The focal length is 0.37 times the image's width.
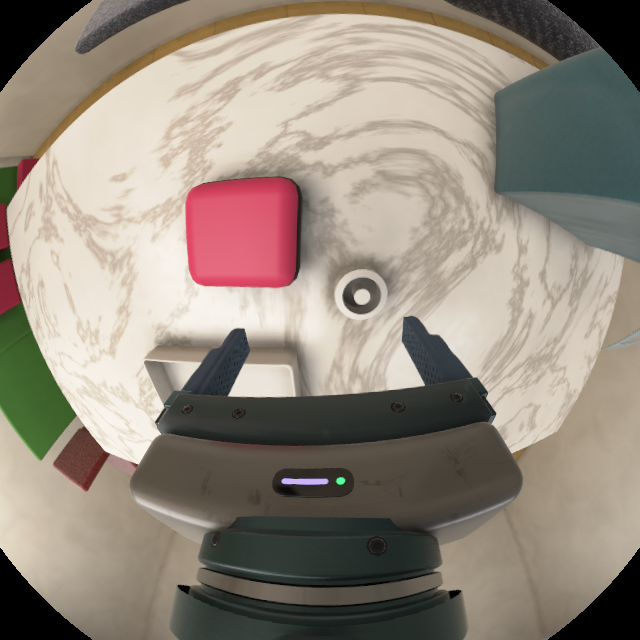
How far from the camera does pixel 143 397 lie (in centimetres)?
38.4

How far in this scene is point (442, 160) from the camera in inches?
8.33

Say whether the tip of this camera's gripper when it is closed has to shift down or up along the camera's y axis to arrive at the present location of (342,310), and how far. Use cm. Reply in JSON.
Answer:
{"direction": "up", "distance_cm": 2.1}

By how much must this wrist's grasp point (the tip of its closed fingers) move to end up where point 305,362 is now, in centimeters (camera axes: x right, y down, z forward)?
(-2.3, 4.9, 16.6)

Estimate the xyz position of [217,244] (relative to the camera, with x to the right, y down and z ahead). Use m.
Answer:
(-0.103, -0.076, 0.214)

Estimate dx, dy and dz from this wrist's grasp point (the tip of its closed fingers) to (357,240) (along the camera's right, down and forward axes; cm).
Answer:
(4.0, -10.2, 9.6)

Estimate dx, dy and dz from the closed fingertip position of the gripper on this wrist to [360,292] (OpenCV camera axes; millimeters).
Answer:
(41, -40, 91)

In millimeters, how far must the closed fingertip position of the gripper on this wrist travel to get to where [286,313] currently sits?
144

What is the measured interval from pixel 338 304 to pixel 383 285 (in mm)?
55

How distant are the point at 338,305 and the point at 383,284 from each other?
0.183ft

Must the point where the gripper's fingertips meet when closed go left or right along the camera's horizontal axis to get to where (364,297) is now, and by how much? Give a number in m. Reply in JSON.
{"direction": "right", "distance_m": 0.046}

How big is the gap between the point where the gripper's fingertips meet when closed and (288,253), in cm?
10.1

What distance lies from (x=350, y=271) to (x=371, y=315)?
0.057 m

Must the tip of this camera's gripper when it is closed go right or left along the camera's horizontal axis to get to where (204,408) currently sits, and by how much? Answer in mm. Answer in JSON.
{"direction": "left", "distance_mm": 43}

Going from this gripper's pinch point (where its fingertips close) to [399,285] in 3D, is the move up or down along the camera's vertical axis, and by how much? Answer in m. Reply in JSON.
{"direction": "up", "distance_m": 0.053}

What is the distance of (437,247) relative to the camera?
0.258 m

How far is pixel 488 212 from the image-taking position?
23.3 cm

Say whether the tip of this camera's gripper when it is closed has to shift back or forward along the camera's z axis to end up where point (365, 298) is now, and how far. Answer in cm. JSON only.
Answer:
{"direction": "forward", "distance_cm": 9.3}

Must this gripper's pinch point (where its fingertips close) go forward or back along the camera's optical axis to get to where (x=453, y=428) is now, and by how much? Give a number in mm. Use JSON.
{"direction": "back", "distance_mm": 106}

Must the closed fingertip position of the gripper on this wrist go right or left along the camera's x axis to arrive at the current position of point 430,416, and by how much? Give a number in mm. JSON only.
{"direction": "right", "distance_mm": 30}
